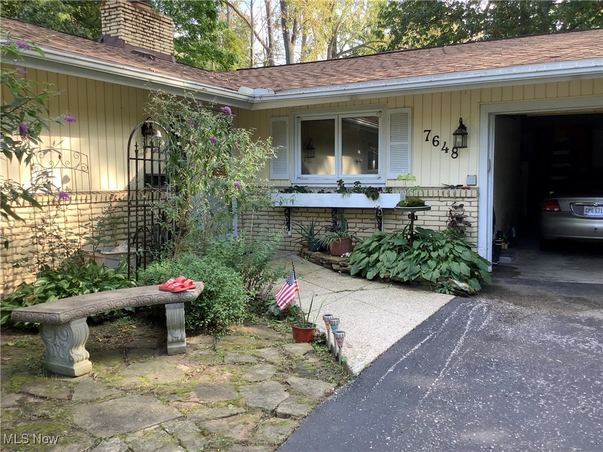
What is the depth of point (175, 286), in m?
4.26
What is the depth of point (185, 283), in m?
4.01
